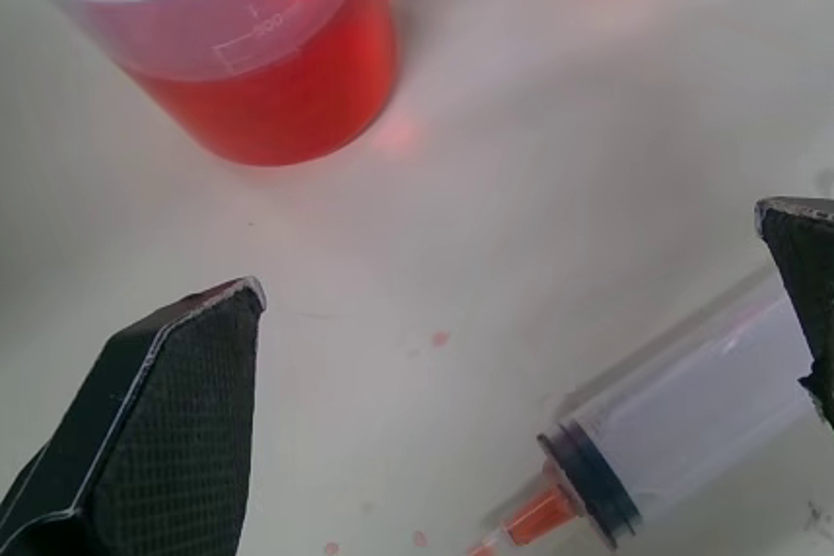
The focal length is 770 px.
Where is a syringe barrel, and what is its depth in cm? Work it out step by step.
Position in the image: (716, 391)
Opposite edges: (655, 357), (728, 467)
Span in the image = √((728 - 655)² + (467 - 357)²) = 132 px
True span ≈ 3.5 cm
Distance = focal length · true span / span in the image = 770 · 3.5 / 132 = 20.4 cm
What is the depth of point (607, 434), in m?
0.206
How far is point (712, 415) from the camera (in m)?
0.205
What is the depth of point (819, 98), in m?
0.247
